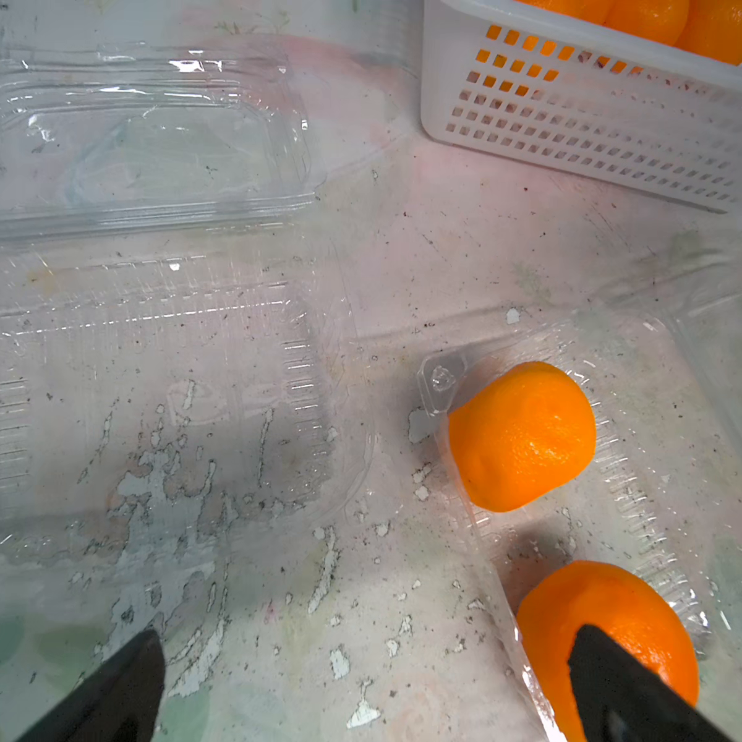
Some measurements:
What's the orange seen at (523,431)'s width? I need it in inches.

The orange seen at (523,431): about 2.7 inches.

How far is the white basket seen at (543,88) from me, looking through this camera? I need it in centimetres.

Around 25.9 centimetres.

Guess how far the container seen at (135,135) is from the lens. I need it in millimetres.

Somewhere near 272 millimetres.

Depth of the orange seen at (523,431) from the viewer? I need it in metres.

About 0.186 metres from the camera.

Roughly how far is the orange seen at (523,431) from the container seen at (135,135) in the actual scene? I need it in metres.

Straight line: 0.295 metres.

